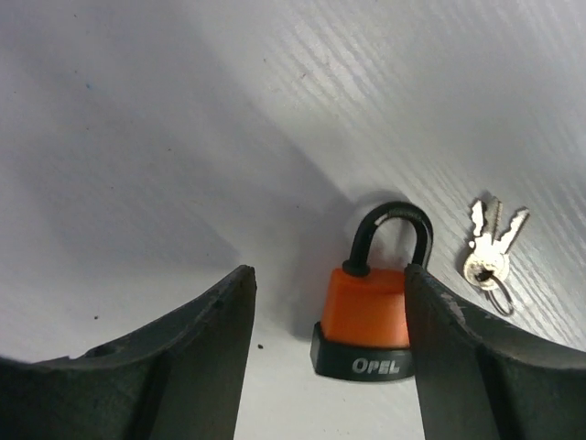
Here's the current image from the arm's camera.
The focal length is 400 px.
Which is farther away in this picture, the point at column 454, row 408 or the point at column 305, row 124?
the point at column 305, row 124

Which is farther away in this picture, the point at column 450, row 273 or the orange padlock near column 367, row 312?
the point at column 450, row 273

Which is farther away in this picture, the point at column 544, row 219 or the point at column 222, row 35?
the point at column 544, row 219

Which is farther away in this picture, the point at column 527, row 226 or the tabletop near column 168, row 137?
the point at column 527, row 226

Please estimate how far the orange padlock near column 367, row 312 lies from the point at column 527, row 226. Give it in cm.
around 8.2 centimeters

